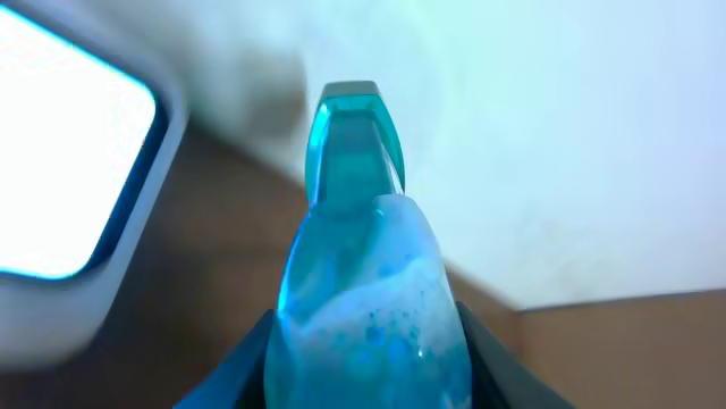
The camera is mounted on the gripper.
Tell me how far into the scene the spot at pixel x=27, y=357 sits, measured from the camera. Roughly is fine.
About 12 cm
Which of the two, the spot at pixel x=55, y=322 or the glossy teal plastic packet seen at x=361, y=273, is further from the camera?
The spot at pixel x=55, y=322
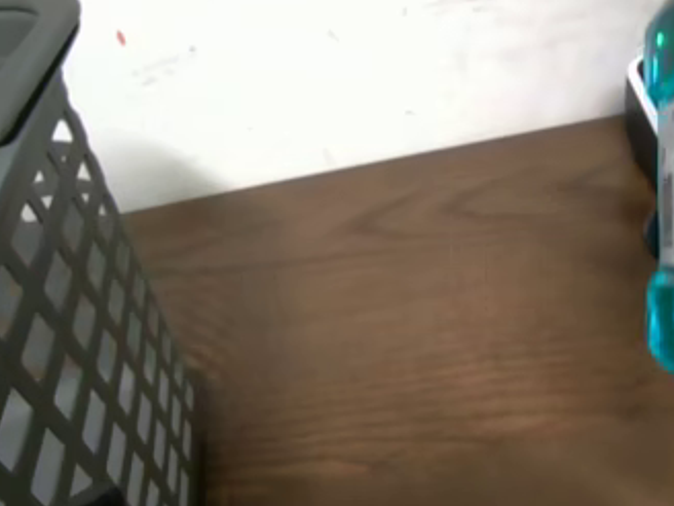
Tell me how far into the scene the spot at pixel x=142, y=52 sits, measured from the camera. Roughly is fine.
About 63 cm
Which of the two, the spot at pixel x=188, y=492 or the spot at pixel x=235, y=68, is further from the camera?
The spot at pixel x=235, y=68
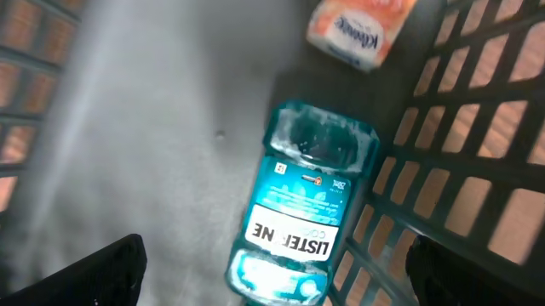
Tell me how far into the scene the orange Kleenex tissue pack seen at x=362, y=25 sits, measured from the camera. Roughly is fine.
About 19 cm
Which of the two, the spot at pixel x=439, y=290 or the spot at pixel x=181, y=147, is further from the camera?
The spot at pixel x=181, y=147
